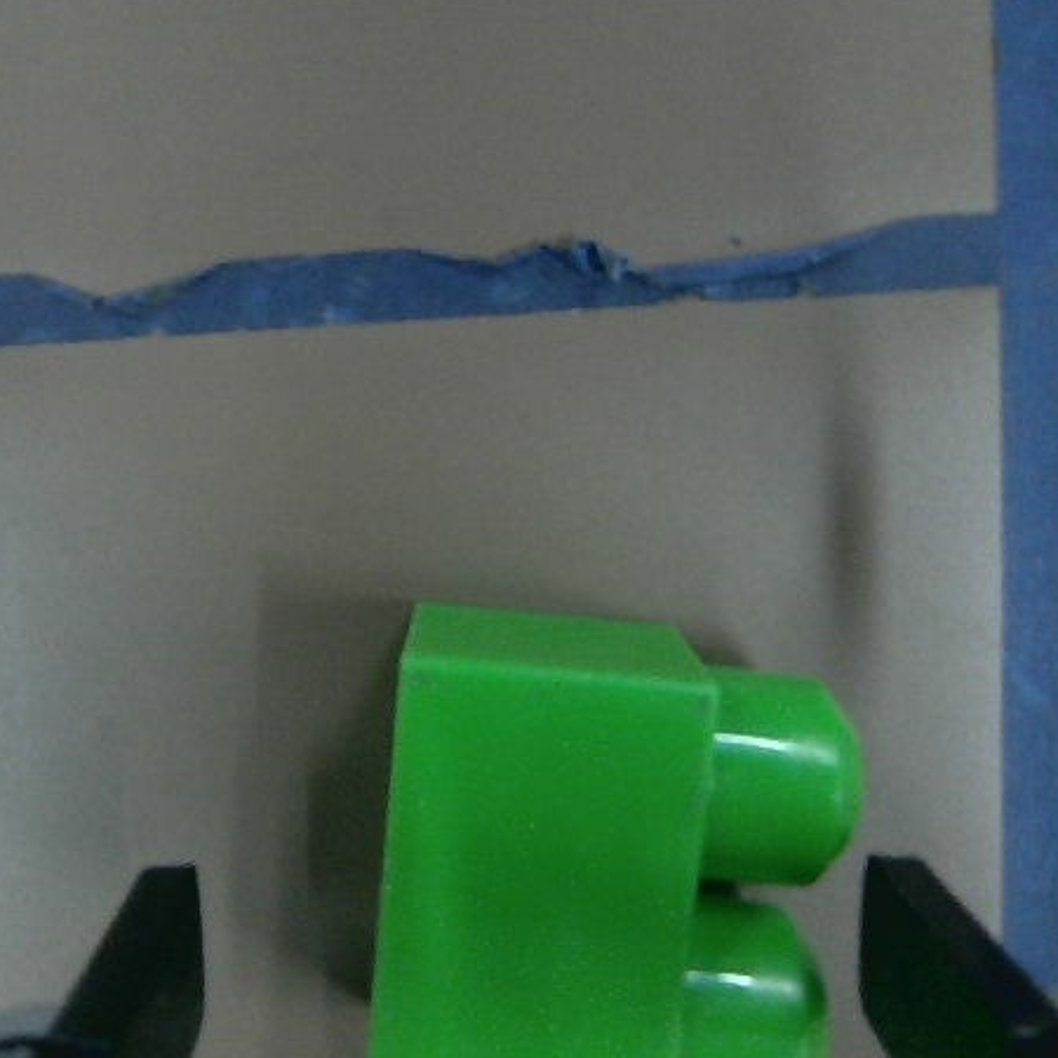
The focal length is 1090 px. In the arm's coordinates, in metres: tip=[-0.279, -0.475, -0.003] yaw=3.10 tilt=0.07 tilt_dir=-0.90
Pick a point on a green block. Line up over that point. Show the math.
Green block: pixel (584, 774)
Spot straight below the gripper: (527, 895)
Gap right in the image ≈ 0.006 m
Gap up in the image ≈ 0.028 m
Image right, in the arm's axes = (cos(yaw), sin(yaw)) = (cos(3.10), sin(3.10)) = (-0.999, 0.042)
Image up, in the arm's axes = (-sin(yaw), cos(yaw)) = (-0.042, -0.999)
Move = gap right × image right + gap up × image up = 0.006 × (-0.999, 0.042) + 0.028 × (-0.042, -0.999) = (-0.007, -0.028) m
New position = tip + move = (-0.279, -0.475) + (-0.007, -0.028) = (-0.286, -0.503) m
Distance to move = √((-0.007)² + (-0.028)²) = 0.029 m
Lined up to begin with (within 0.02 m)? 0.029 ≥ 0.02, so no
